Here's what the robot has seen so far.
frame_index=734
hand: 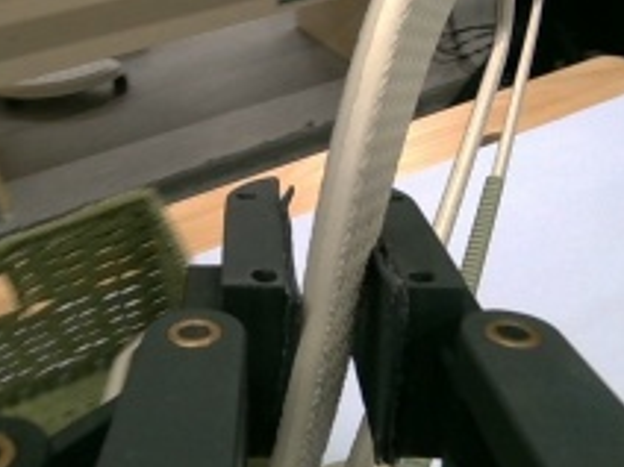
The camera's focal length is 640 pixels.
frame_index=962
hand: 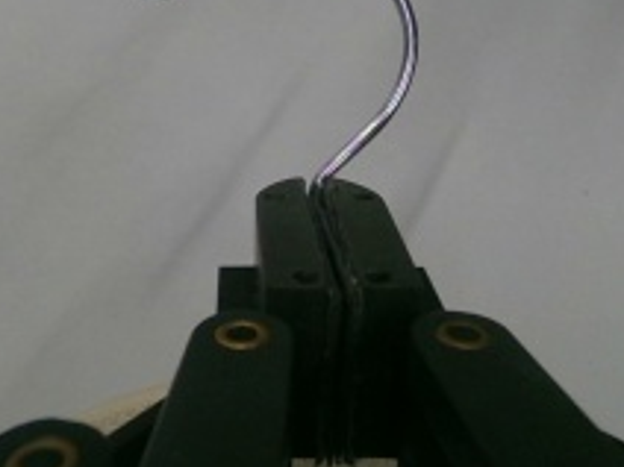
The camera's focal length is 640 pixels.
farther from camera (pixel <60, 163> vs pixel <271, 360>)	Pixel <60, 163>
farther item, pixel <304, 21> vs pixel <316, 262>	Pixel <304, 21>
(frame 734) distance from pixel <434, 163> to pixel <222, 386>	0.569 m
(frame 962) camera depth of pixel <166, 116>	0.169 m
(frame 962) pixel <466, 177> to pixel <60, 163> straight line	0.105 m
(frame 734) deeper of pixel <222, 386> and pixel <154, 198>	Pixel <154, 198>
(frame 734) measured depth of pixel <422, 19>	0.083 m
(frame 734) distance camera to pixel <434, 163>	0.613 m
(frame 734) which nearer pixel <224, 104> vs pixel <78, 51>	Pixel <78, 51>
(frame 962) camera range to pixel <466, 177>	0.165 m
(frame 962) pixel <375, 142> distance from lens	0.169 m
